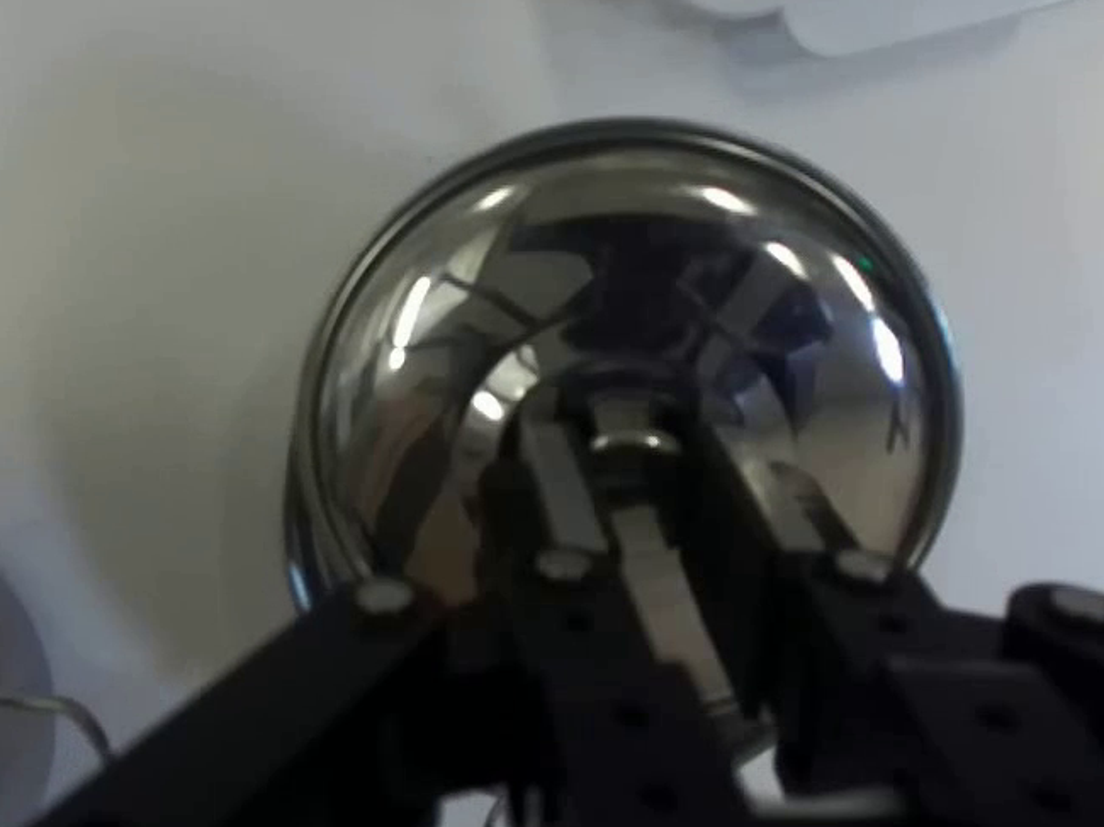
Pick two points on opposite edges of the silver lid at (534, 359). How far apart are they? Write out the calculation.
Real span: about 9.7 cm
Opposite edges: (303, 378), (943, 326)
Span in the image = sqrt((943 - 303)^2 + (378 - 326)^2) = 642 px
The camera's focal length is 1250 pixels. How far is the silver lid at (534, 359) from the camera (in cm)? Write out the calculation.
Depth = focal length * real span / span in the image = 1250 * 9.7 / 642 = 18.9 cm
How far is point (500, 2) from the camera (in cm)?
23.4
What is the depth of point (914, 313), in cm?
18.5
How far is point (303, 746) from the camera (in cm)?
9.9
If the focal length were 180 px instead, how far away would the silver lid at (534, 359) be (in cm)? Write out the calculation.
Depth = focal length * real span / span in the image = 180 * 9.7 / 642 = 2.7 cm
